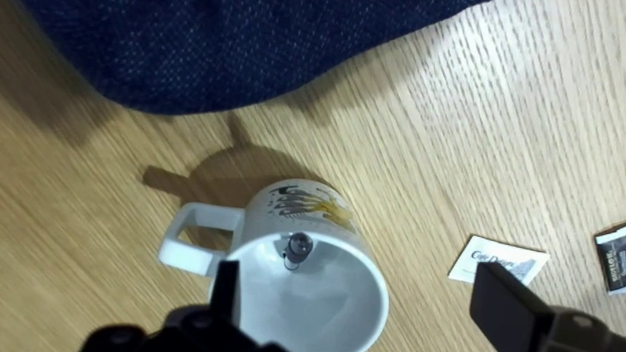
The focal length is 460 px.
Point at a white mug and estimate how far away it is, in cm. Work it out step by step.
Pixel: (313, 309)
Endpoints: (225, 206), (378, 337)
Span in the image = sqrt((378 - 225)^2 + (337 - 206)^2) = 201 px
Real span ≈ 12.1 cm
Distance from the camera = focal length * real span / span in the image = 460 * 12.1 / 201 = 27.7 cm
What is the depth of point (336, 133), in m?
0.289
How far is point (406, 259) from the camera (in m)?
0.333
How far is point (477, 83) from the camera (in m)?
0.270
